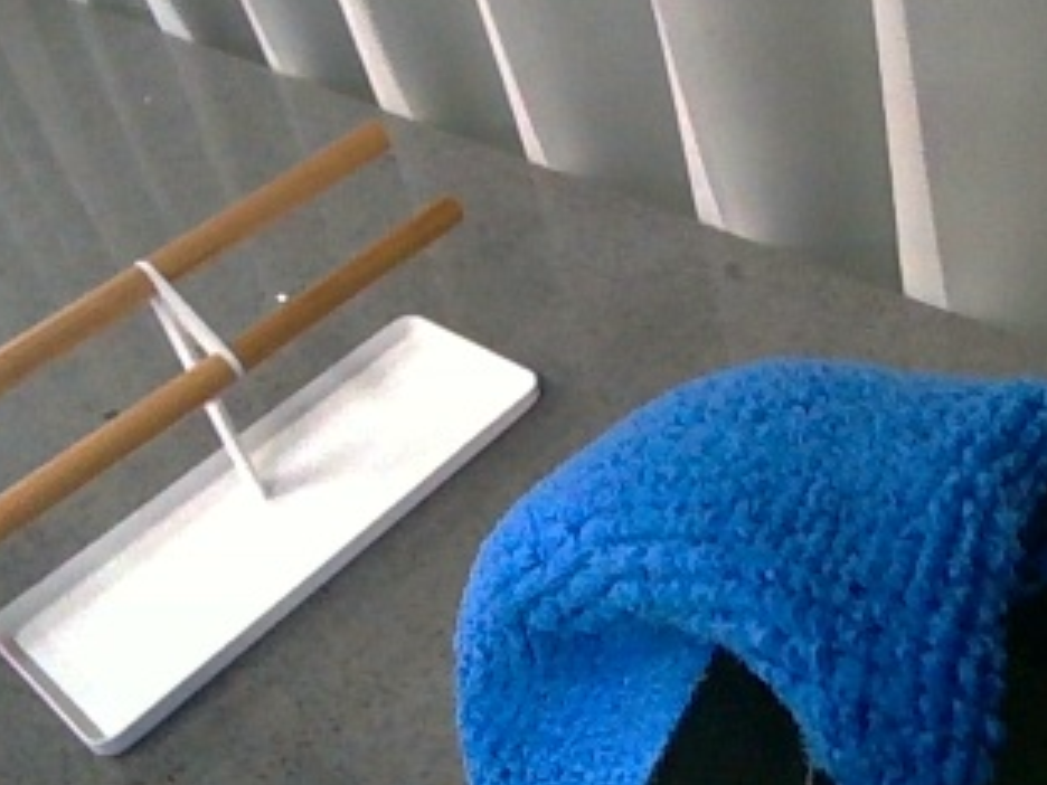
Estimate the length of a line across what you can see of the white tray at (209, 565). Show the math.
Physical size ≈ 25.3 cm
Edges: (46, 696), (465, 340)
Size in pixels = √((465 - 46)² + (696 - 340)²) = 550 px
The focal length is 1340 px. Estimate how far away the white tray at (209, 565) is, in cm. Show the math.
Distance from the camera = focal length · physical size / size in pixels = 1340 · 25.3 / 550 = 61.6 cm
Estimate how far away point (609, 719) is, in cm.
10.9
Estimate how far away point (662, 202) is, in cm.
81.6
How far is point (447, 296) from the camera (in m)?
0.762
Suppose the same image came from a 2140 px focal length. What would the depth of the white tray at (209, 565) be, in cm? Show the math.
Distance from the camera = focal length · physical size / size in pixels = 2140 · 25.3 / 550 = 98.4 cm
